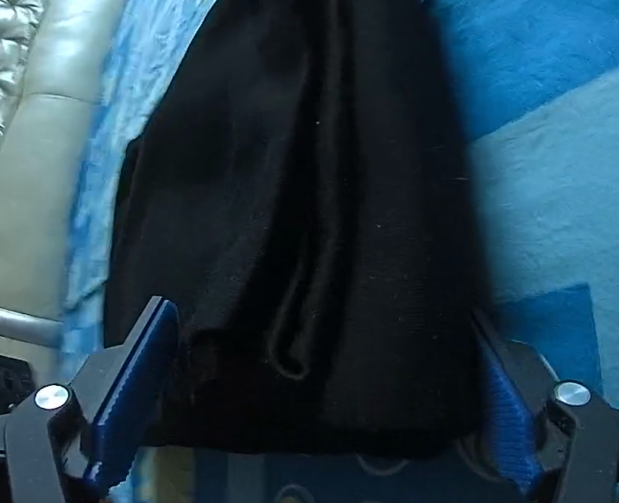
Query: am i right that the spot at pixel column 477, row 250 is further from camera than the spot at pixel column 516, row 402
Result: Yes
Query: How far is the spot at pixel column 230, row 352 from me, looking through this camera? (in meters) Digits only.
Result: 0.127
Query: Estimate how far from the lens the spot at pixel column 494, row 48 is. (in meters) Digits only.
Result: 0.115
